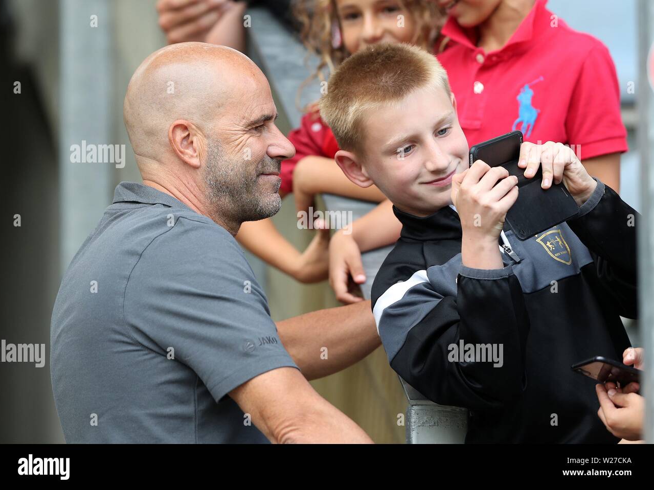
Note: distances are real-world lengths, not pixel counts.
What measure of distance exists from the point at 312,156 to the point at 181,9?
1.43m

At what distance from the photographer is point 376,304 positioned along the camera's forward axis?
1949 millimetres

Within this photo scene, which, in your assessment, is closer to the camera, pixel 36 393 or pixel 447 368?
pixel 447 368

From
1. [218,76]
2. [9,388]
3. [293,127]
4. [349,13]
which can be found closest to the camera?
[218,76]

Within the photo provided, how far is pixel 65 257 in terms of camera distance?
20.4 feet

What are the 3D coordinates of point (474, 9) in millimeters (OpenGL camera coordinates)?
(431, 690, -2655)

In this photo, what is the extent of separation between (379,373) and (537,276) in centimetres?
88

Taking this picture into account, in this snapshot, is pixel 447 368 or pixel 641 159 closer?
pixel 641 159

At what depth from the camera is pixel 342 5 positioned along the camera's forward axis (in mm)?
3065

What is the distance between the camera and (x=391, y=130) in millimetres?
2037

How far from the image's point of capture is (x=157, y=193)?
1.99m

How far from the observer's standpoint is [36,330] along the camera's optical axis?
8.90 meters

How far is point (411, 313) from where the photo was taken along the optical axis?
72.3 inches

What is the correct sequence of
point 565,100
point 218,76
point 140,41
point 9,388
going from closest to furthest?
point 218,76
point 565,100
point 140,41
point 9,388

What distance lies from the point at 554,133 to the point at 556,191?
775mm

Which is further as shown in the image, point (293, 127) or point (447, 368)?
point (293, 127)

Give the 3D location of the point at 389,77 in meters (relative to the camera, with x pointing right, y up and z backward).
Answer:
(0.14, 0.39, -2.09)

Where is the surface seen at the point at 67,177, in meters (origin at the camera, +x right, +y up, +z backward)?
(-1.85, 0.48, -6.47)

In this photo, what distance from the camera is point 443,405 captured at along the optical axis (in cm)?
195

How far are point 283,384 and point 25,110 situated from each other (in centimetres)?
903

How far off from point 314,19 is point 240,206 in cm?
165

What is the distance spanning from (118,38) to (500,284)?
17.4 ft

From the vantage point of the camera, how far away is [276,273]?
4.78 metres
